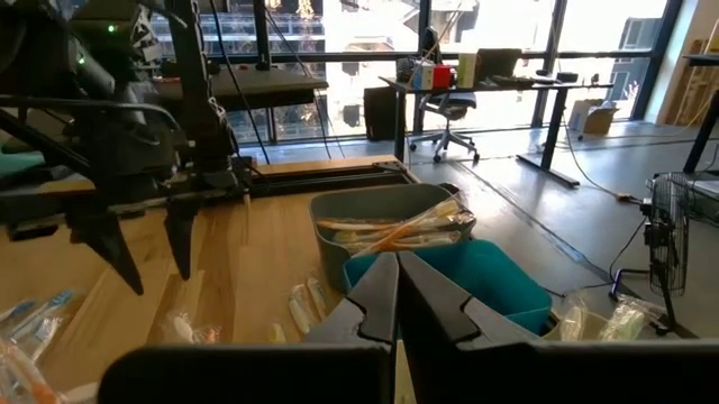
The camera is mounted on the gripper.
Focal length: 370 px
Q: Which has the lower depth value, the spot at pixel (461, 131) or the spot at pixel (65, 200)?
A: The spot at pixel (65, 200)
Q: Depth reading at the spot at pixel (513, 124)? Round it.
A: 4.0m
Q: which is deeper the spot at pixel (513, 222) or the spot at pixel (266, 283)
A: The spot at pixel (513, 222)
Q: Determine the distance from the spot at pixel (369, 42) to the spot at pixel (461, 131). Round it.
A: 1.3m
